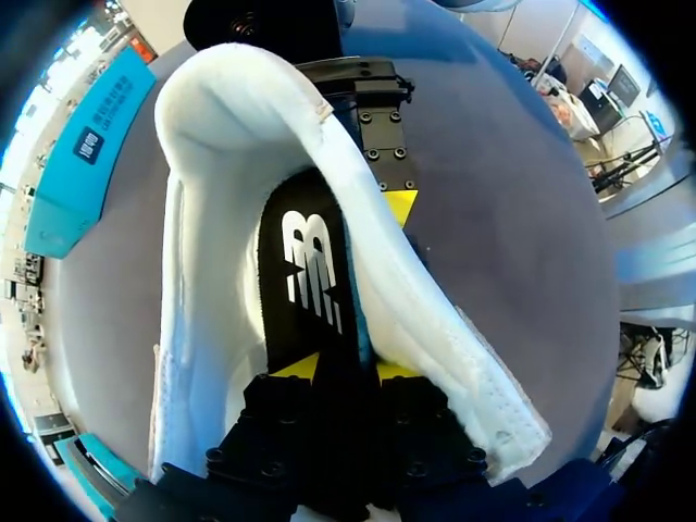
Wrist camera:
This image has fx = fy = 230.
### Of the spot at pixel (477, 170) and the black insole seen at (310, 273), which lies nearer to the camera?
the black insole seen at (310, 273)

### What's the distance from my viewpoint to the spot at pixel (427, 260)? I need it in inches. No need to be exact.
5in, roughly.

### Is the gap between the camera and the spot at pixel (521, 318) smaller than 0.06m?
no

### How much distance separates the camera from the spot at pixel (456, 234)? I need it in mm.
The spot at pixel (456, 234) sits about 139mm away.

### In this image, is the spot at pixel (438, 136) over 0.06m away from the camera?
yes

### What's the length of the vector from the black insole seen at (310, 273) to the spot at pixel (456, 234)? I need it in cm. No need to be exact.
About 10cm apart.

